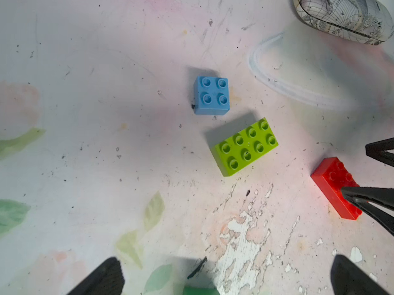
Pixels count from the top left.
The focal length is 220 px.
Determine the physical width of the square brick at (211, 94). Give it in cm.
3.3 centimeters
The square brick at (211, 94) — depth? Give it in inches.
8.5 inches
